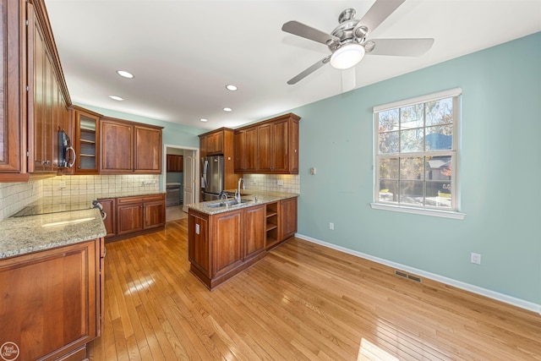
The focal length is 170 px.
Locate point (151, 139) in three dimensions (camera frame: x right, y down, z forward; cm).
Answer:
(-264, -90, 388)

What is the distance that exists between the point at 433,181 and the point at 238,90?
3021mm

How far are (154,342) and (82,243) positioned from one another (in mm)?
946

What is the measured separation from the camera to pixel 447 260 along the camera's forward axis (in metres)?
2.12

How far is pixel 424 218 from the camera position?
226 cm

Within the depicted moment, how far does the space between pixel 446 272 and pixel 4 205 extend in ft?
15.2

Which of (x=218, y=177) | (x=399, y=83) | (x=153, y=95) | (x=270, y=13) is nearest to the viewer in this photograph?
(x=270, y=13)

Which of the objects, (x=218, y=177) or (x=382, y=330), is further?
(x=218, y=177)

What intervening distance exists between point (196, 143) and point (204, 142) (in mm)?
474

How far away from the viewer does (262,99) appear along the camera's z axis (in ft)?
10.4

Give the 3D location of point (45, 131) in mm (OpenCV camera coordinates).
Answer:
(-1600, -348, 1241)

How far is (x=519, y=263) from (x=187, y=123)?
6039 mm

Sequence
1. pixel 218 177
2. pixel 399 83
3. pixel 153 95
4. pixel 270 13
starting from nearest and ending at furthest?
pixel 270 13, pixel 399 83, pixel 153 95, pixel 218 177

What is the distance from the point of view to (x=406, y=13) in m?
1.47

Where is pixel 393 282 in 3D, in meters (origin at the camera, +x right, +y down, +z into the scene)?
(1.51, 1.26, 2.15)

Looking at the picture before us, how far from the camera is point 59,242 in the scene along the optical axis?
1094mm

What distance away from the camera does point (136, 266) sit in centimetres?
247

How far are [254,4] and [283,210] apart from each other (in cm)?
273

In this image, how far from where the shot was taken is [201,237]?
7.06ft

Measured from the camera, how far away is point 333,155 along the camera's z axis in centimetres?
308

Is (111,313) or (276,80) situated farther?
(276,80)

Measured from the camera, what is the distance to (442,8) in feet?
4.71

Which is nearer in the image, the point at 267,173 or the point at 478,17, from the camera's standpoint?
the point at 478,17
